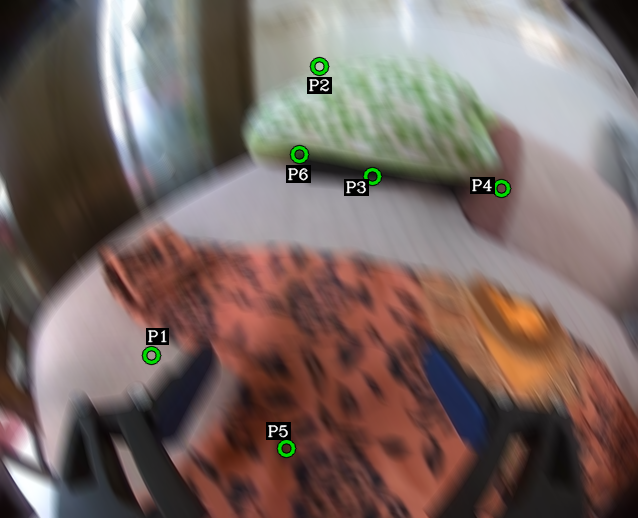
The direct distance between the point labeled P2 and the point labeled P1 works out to 985 mm.
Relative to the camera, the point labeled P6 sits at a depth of 469 mm.
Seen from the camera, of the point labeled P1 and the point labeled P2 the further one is the point labeled P2.
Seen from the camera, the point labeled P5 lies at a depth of 145 mm.
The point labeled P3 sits 423 mm from the camera.
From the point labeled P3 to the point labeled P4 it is 260 mm.
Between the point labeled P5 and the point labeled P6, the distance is 501 mm.
